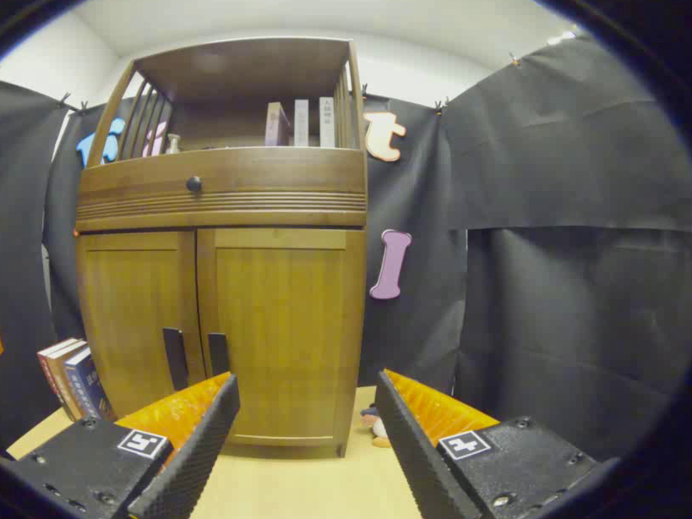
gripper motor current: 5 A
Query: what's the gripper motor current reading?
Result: 5 A
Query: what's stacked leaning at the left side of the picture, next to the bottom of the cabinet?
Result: a few thick books
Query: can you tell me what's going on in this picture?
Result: a two-fingered gripper is facing a brown wooden cabinet with books on its top shelf, with black cloth hung around it and a few colourful letters on the cloth.
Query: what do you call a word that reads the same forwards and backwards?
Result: a palindrome
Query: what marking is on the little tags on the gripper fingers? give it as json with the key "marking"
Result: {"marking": "black and white square marker pattern"}
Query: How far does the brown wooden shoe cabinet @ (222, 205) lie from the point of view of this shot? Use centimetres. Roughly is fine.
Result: 39
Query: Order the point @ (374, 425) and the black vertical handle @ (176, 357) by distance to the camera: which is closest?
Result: black vertical handle
